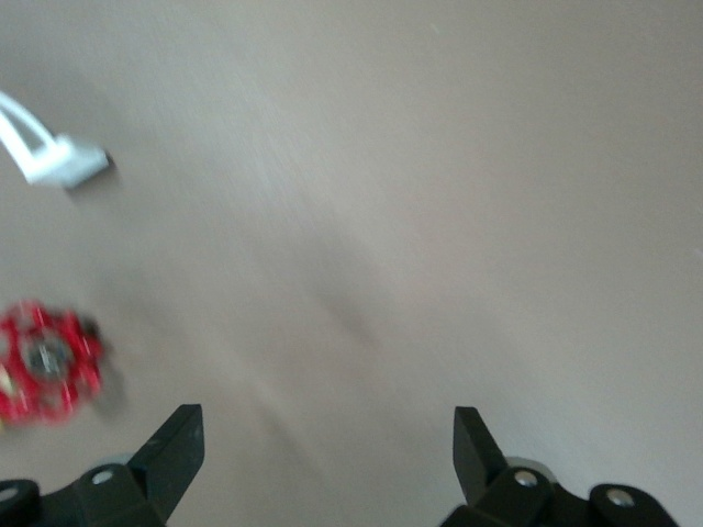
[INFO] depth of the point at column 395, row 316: 0.21m.
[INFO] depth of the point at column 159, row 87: 0.21m.
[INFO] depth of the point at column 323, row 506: 0.21m.
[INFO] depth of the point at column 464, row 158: 0.21m.
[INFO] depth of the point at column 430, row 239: 0.21m.
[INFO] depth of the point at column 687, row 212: 0.22m.
